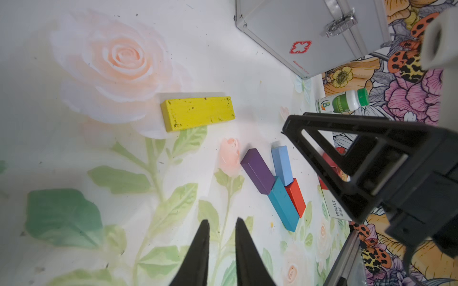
Euclidean distance to the purple block at pixel [253, 164] from fingertips	137 mm
left-right and up-down from the tool axis to the long yellow block at pixel [186, 113]	Left by 39 mm / up by 34 mm
tool tip to the long yellow block at pixel [186, 113] along axis	97 mm
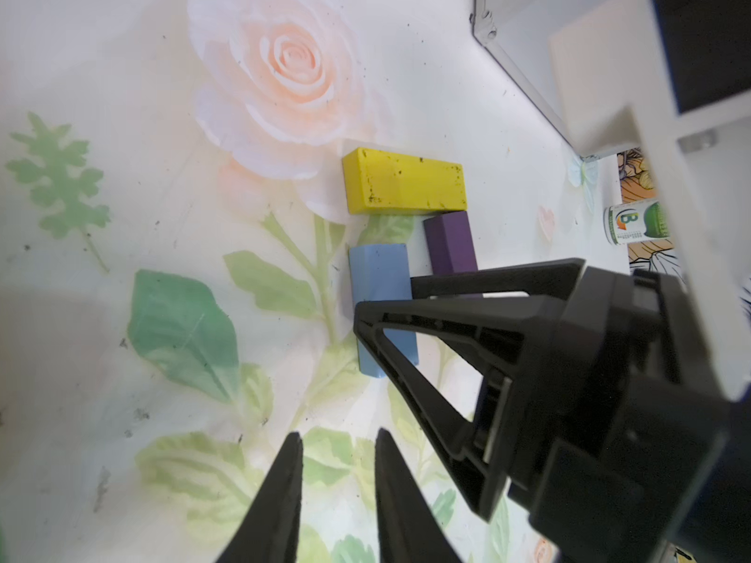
Euclidean distance to the small yellow block at pixel [396, 184] from fingertips	124 mm
left-right and up-down from the tool axis to the purple block at pixel [450, 241]	Right by 67 mm / up by 16 mm
tool tip to the purple block at pixel [450, 241] along axis	119 mm
